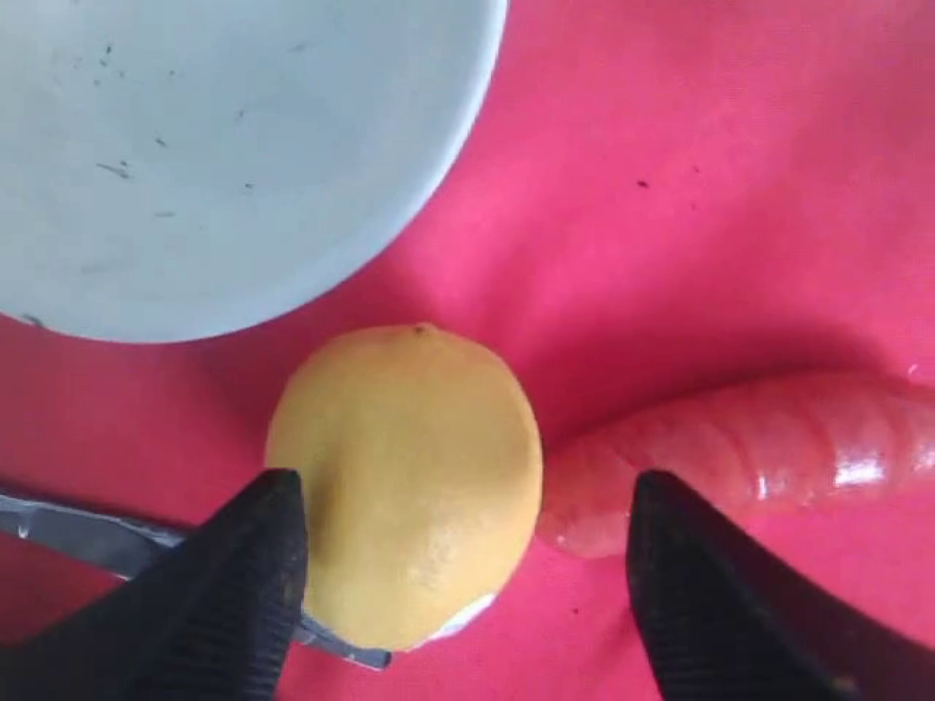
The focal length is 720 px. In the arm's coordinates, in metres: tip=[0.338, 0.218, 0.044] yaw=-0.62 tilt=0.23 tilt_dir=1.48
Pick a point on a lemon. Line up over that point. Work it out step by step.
Lemon: pixel (402, 484)
Where the gripper would land: (477, 509)
Offset right in the image ≈ -0.012 m
Offset up in the image ≈ 0.005 m
Image right, in the arm's axes = (cos(yaw), sin(yaw)) = (cos(-0.62), sin(-0.62)) = (0.814, -0.581)
Image up, in the arm's axes = (-sin(yaw), cos(yaw)) = (0.581, 0.814)
Move = offset right × image right + offset up × image up = -0.012 × (0.814, -0.581) + 0.005 × (0.581, 0.814) = (-0.007, 0.011) m
Target = tip + move = (0.338, 0.218) + (-0.007, 0.011) = (0.331, 0.229) m
Length of the move = √((-0.007)² + 0.011²) = 0.013 m
Lined up already (within 0.02 m)? 0.013 < 0.02, so yes
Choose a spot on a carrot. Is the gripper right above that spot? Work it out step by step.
Carrot: pixel (745, 454)
Where the gripper would land: (477, 509)
Offset right in the image ≈ 0.053 m
Offset up in the image ≈ 0.003 m
Image right, in the arm's axes = (cos(yaw), sin(yaw)) = (cos(-0.62), sin(-0.62)) = (0.814, -0.581)
Image up, in the arm's axes = (-sin(yaw), cos(yaw)) = (0.581, 0.814)
Move = offset right × image right + offset up × image up = 0.053 × (0.814, -0.581) + 0.003 × (0.581, 0.814) = (0.045, -0.028) m
Target = tip + move = (0.338, 0.218) + (0.045, -0.028) = (0.383, 0.190) m
Length of the move = √(0.045² + (-0.028)²) = 0.053 m
Lined up (within 0.02 m)? 0.053 ≥ 0.02, so no
